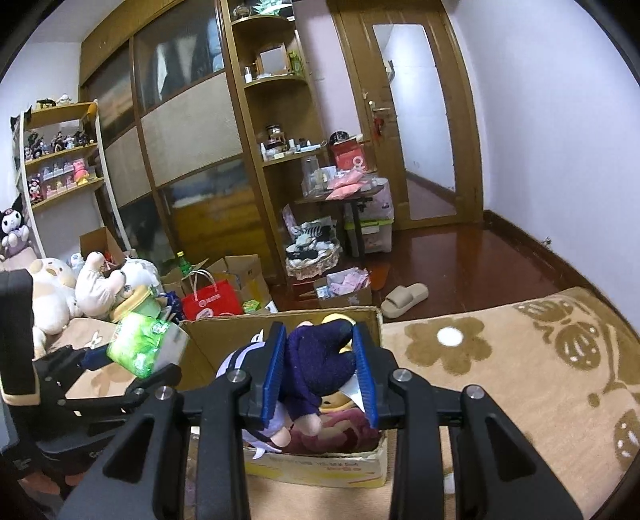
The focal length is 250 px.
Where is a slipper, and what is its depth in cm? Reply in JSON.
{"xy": [404, 294], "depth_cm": 99.9}
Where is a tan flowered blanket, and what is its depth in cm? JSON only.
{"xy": [500, 360], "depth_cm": 22.5}
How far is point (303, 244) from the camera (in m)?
1.26
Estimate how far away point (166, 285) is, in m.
1.03
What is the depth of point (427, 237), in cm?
167.6
